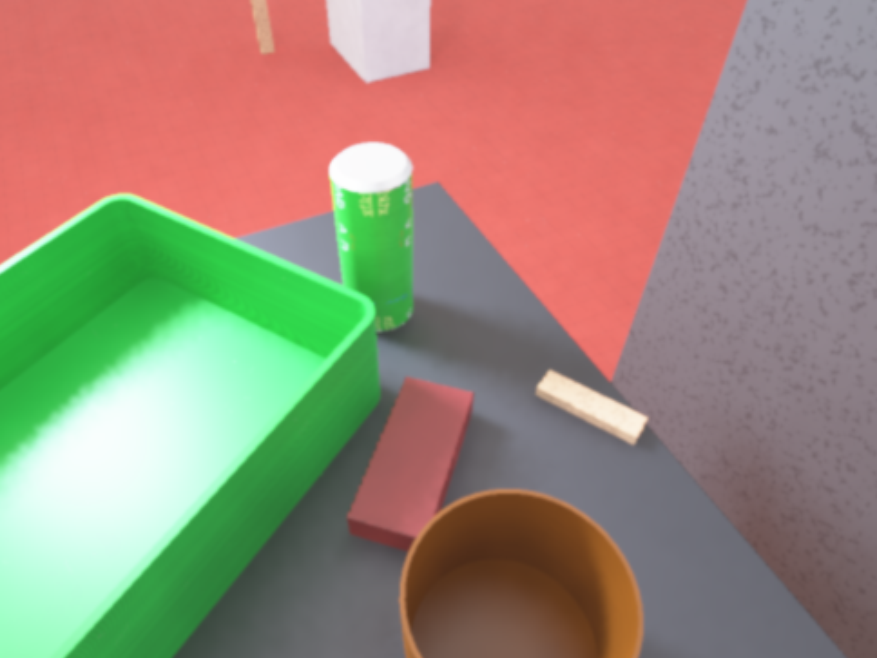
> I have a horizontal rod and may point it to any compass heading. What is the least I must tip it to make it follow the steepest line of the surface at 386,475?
Around 0°
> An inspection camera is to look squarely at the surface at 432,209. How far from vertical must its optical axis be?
Around 0°
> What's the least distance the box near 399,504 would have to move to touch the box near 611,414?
Around 2 inches
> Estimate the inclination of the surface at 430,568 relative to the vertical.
Around 2°
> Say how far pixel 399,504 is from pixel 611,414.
Around 6 inches
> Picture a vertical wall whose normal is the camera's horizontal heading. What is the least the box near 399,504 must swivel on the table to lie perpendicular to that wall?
Around 15°
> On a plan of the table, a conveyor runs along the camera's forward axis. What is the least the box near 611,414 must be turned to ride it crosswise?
Around 34°
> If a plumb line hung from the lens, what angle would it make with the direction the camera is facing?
Around 44°
